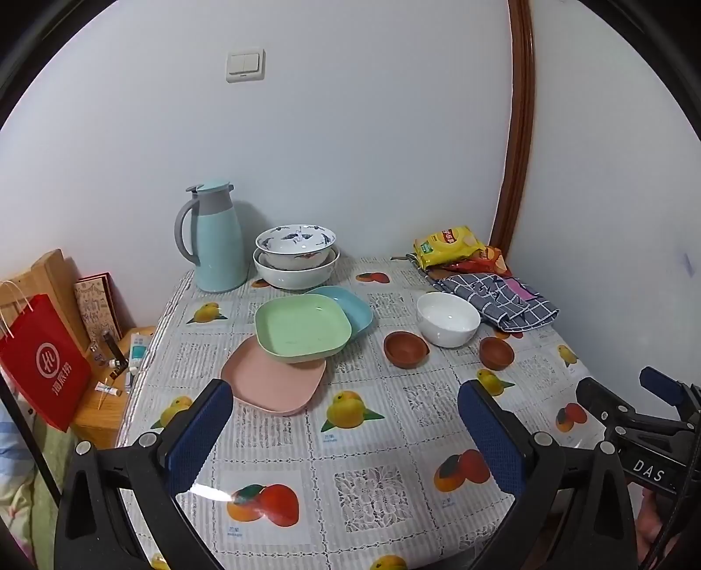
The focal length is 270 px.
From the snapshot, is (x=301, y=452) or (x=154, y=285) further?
(x=154, y=285)

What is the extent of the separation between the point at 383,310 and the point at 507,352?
0.260 metres

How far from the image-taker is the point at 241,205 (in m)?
0.596

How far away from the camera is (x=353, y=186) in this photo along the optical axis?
0.639 metres

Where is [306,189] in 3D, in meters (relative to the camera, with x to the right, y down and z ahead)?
(-0.096, -0.284, 0.616)

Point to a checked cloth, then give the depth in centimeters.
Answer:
[500, 298], 55.5 centimeters

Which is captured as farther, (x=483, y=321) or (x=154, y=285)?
(x=154, y=285)

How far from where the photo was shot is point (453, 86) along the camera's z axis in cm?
51.0

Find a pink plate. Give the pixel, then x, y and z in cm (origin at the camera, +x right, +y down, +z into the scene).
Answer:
[274,380], at (-10.5, 11.1, 37.5)

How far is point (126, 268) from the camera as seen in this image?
1.909ft

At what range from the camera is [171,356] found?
0.389 metres

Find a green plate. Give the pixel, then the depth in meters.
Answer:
(303,328), 0.429 meters

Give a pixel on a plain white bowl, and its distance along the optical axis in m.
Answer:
(448, 318), 0.498 m

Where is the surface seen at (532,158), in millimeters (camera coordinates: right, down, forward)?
(581, -457, 597)

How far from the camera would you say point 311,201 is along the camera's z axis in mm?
636

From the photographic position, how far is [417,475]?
270 mm

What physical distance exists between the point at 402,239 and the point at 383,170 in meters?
0.211

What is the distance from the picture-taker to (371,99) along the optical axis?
51.3 centimetres

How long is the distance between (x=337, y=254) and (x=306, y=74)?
447 millimetres

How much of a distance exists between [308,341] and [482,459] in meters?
0.307

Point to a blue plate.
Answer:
(351,307)

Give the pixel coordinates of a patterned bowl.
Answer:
(296, 247)

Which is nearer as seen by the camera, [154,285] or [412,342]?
[412,342]
